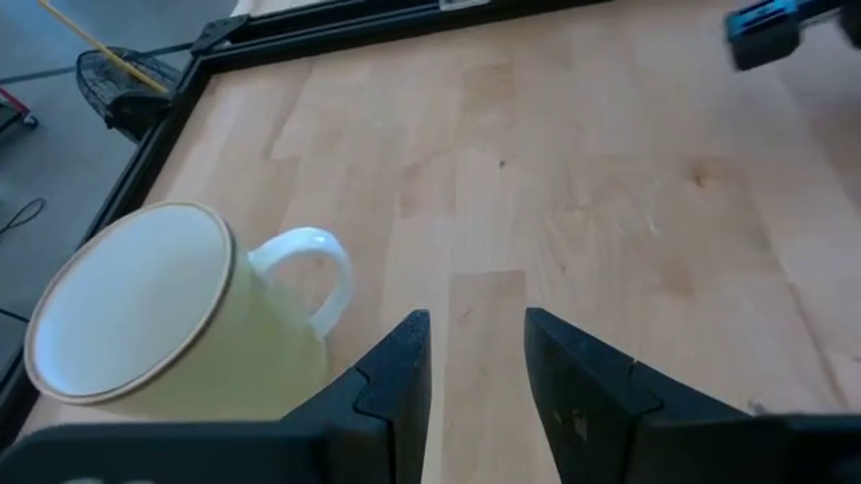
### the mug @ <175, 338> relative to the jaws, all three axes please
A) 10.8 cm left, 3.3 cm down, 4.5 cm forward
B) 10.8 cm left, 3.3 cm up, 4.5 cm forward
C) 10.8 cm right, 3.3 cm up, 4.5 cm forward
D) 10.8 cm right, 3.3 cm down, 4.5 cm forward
A

